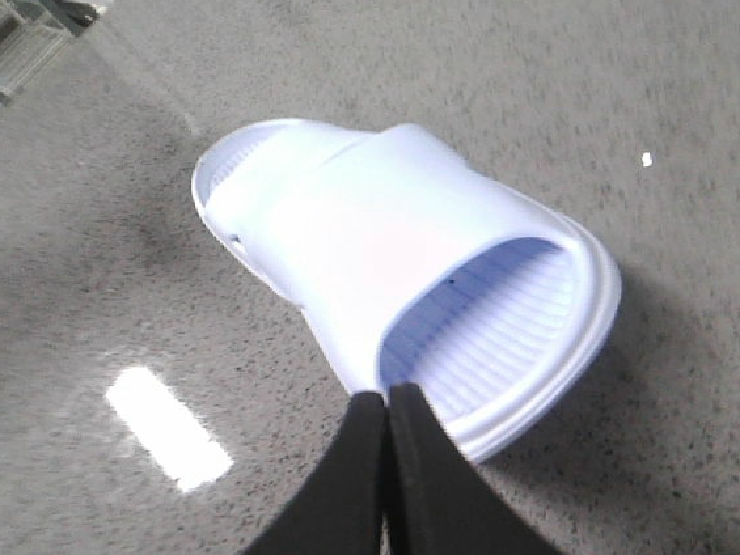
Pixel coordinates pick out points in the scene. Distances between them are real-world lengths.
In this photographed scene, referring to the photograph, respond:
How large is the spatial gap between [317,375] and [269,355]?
3.6 cm

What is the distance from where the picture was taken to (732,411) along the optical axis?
0.221 m

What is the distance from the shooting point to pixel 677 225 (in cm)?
26.9

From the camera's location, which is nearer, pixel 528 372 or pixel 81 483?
pixel 528 372

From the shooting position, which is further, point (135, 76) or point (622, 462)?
point (135, 76)

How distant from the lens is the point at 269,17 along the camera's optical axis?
56.3 centimetres

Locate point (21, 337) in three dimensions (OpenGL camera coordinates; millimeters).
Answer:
(-242, -41, -458)

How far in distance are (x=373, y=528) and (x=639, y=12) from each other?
35.8 centimetres

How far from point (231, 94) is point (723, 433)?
1.400 feet

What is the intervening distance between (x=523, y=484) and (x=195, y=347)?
205 mm

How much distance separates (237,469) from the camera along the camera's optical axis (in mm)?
308

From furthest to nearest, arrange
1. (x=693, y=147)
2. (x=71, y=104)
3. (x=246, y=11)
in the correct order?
(x=71, y=104), (x=246, y=11), (x=693, y=147)

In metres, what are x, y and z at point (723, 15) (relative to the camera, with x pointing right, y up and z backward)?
(0.179, 0.133, -0.319)

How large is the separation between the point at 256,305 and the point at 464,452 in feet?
0.710

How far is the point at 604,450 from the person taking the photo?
0.234 m

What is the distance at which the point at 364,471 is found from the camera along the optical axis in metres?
0.085

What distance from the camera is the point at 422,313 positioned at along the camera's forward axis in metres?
0.208

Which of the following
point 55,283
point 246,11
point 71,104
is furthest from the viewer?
point 71,104

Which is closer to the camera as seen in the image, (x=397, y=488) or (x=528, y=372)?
(x=397, y=488)

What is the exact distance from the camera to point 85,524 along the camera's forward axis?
33.3cm

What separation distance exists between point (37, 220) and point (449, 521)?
560 mm

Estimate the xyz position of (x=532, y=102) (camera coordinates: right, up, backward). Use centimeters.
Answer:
(9.0, 9.7, -35.1)

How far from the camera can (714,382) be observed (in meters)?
0.229
